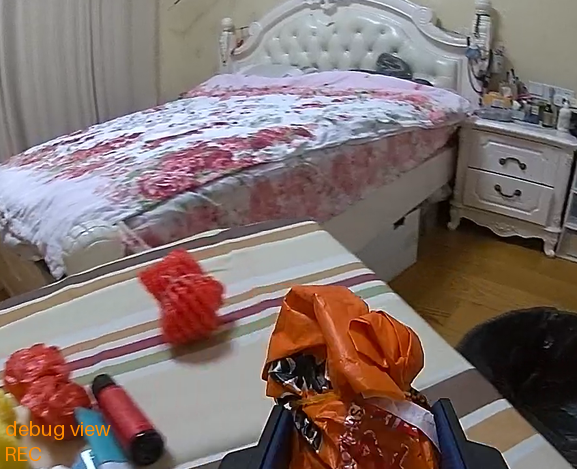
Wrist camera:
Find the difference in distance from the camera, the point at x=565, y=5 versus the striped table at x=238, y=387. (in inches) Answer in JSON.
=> {"answer_in": 47.5}
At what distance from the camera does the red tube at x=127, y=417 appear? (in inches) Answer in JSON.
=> {"answer_in": 7.6}
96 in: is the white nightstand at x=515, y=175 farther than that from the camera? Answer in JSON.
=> {"answer": false}
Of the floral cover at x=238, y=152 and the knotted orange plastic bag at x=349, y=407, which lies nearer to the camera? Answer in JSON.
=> {"answer": "knotted orange plastic bag"}
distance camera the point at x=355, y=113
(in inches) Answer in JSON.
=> {"answer_in": 47.4}
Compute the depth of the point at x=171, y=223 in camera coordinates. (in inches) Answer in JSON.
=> {"answer_in": 25.2}
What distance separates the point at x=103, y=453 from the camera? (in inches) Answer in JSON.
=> {"answer_in": 6.9}
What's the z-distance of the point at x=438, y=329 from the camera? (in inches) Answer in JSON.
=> {"answer_in": 47.3}
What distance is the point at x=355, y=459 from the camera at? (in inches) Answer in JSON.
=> {"answer_in": 3.5}
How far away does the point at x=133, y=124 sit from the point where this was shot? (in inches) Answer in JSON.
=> {"answer_in": 61.1}
